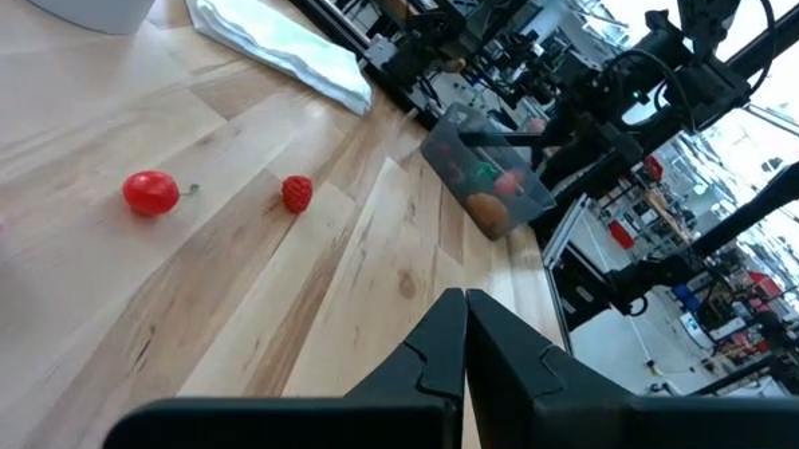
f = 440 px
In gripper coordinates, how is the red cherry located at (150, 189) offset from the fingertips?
159 millimetres left, 0 millimetres up, 125 millimetres forward
